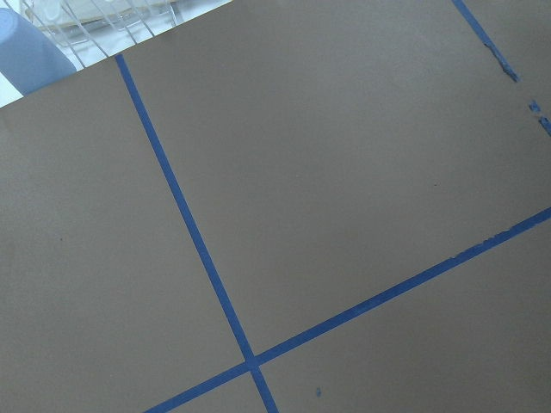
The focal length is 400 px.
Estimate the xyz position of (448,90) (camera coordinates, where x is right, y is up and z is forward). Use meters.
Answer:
(0.199, 0.136, 0.460)

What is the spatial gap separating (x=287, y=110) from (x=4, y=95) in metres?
0.372

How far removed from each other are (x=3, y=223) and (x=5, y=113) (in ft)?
0.454

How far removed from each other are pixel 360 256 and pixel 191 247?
0.598ft

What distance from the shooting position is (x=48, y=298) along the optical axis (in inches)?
17.09

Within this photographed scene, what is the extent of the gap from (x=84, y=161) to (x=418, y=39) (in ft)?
1.379

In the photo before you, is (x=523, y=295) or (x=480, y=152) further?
(x=480, y=152)

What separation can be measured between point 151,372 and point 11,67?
15.17 inches

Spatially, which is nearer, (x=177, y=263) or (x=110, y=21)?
(x=177, y=263)

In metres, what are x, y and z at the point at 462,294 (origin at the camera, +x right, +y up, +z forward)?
(0.191, -0.088, 0.410)

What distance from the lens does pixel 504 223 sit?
42.3 cm

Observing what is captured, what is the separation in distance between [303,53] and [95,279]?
1.155 ft

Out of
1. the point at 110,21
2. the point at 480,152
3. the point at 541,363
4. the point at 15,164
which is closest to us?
the point at 541,363

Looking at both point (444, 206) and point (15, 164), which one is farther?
point (15, 164)

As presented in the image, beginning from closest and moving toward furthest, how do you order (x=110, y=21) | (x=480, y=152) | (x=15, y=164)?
(x=480, y=152), (x=15, y=164), (x=110, y=21)

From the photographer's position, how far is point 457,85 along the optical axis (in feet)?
1.513

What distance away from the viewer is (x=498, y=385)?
1.278ft

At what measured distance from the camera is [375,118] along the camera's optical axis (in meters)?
0.458

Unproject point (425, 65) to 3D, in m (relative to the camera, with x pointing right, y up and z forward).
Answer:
(0.176, 0.168, 0.469)

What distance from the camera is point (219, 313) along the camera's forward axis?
420 mm

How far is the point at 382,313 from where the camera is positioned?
41.1 centimetres

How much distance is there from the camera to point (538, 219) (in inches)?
16.59

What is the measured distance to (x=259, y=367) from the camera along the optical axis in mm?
406
